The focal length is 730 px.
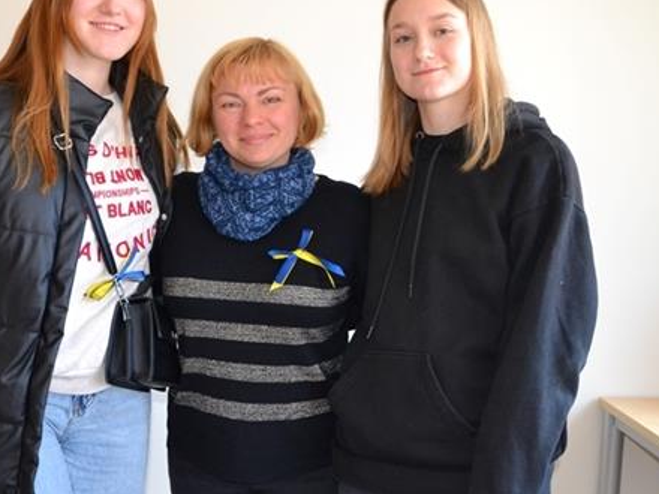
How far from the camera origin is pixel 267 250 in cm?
138

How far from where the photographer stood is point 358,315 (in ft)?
4.82

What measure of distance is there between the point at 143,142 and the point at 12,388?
1.71 feet

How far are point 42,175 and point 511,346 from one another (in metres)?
0.81

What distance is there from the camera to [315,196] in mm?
1456

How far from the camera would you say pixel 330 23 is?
2.24 metres

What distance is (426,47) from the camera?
128 cm

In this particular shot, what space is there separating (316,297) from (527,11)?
136 cm

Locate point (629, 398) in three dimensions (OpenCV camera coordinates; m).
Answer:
(0.94, 0.48, 2.35)

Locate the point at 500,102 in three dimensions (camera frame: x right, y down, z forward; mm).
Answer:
(299, -254, 1284)

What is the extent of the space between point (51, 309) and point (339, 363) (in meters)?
0.54

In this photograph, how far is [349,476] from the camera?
52.5 inches

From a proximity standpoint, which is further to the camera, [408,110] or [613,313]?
[613,313]

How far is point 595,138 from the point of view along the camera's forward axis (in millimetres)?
2301

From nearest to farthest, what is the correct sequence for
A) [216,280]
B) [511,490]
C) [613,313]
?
[511,490] → [216,280] → [613,313]

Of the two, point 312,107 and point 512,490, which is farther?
point 312,107

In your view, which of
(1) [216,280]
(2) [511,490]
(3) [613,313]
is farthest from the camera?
(3) [613,313]

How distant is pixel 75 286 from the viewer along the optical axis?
1.24 meters

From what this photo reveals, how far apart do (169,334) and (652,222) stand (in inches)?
64.1

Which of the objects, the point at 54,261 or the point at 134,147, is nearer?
the point at 54,261

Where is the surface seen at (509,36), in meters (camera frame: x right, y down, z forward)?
(0.55, -0.65, 2.26)

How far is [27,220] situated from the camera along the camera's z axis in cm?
116

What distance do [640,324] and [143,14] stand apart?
5.90 feet
